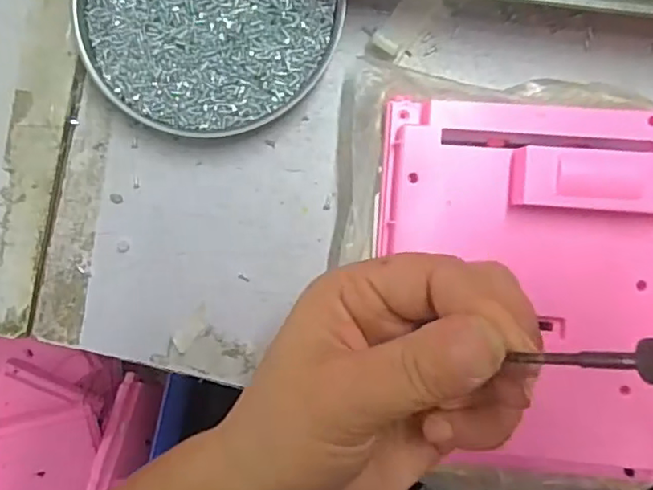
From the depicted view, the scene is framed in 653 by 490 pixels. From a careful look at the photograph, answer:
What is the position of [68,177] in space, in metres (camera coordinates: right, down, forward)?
(-0.142, -0.037, 0.318)

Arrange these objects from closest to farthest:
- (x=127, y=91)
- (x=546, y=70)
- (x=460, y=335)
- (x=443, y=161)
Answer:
(x=460, y=335) < (x=443, y=161) < (x=127, y=91) < (x=546, y=70)

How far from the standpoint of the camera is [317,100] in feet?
1.051

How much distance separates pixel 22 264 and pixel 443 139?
8.87 inches

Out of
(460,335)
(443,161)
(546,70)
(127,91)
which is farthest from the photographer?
(546,70)

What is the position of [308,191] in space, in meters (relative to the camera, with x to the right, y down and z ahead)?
(-0.011, -0.029, 0.323)

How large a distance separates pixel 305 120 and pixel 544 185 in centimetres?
12.7

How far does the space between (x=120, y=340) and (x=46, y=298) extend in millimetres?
48

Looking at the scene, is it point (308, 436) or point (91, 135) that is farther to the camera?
point (91, 135)

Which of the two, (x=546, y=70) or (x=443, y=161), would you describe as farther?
(x=546, y=70)

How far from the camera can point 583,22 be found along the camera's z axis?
0.315 m

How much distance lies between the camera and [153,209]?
1.051 feet

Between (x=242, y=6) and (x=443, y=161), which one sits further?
(x=242, y=6)

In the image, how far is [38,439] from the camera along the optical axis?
681mm

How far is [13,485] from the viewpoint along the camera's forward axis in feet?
2.251

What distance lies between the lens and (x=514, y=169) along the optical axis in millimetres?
264

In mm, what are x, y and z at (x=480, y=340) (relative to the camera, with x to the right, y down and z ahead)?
(41, 25, 170)

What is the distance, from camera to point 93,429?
702 millimetres

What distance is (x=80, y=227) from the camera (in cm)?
32.0

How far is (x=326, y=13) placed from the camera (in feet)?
0.975

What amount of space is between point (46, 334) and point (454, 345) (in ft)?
0.789

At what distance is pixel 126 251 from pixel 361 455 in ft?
0.610
